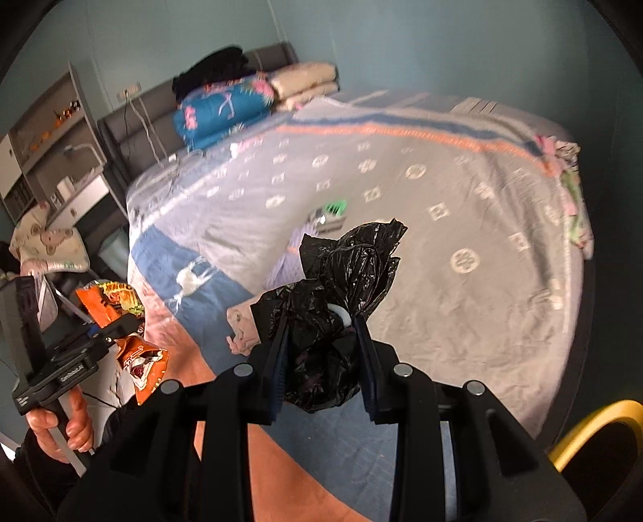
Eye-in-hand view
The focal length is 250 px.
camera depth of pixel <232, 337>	32.7cm
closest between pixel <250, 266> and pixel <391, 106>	pixel <250, 266>
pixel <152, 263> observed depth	53.1cm
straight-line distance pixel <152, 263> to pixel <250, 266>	32.6cm
